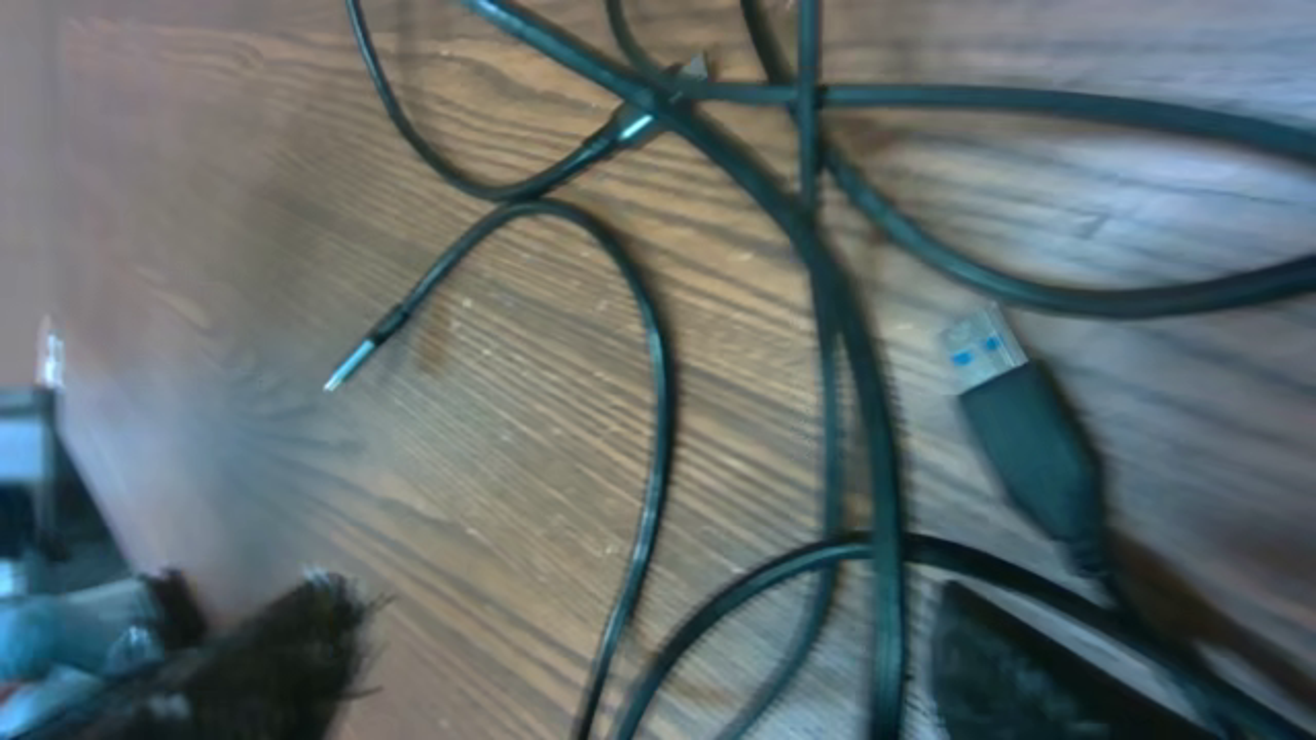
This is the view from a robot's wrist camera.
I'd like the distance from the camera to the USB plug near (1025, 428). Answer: 4.5 in
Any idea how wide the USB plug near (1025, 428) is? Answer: 0.6 in
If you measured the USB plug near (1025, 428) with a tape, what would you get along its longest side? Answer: 1.9 in
